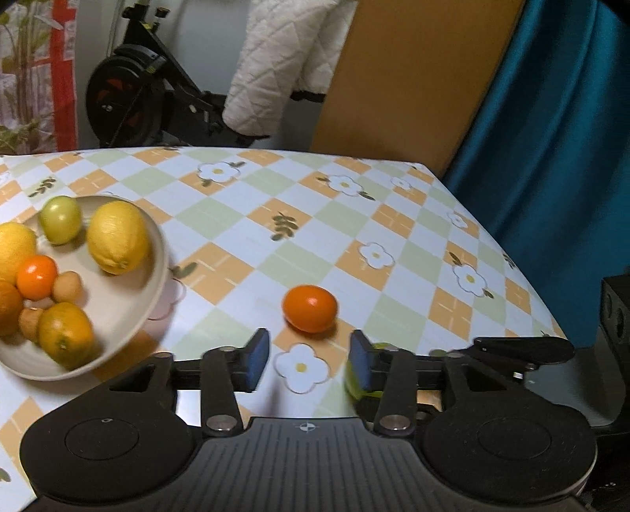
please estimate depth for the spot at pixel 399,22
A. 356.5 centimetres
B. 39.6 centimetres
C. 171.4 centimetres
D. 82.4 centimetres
B
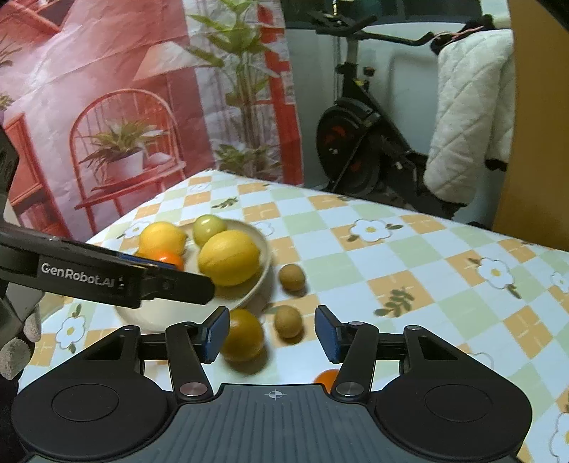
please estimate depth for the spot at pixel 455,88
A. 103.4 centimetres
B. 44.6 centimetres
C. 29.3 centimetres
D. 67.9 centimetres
B
